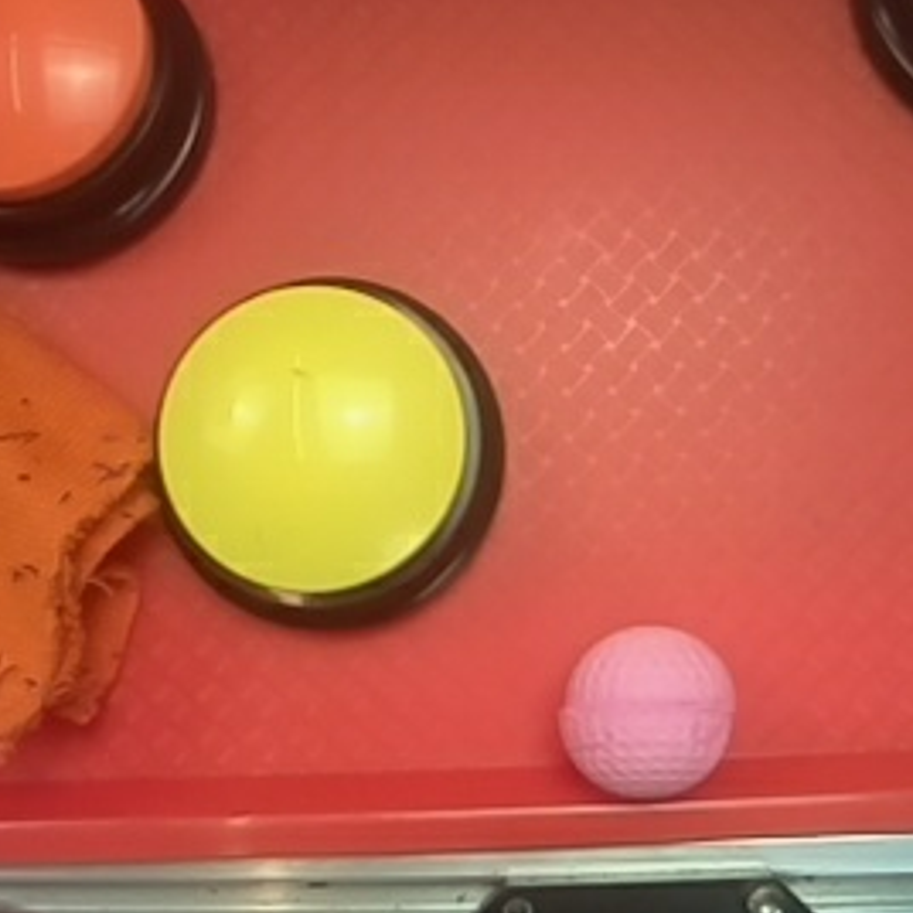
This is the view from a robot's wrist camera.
Could you tell me the width of the small pink knitted ball? A rough figure will do. Answer: 40 millimeters
Locate the red tray with one point. Answer: column 669, row 223
Locate an orange-topped button with one point. Answer: column 25, row 76
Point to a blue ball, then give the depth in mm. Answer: not visible
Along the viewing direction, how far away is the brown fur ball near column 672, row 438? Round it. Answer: not visible
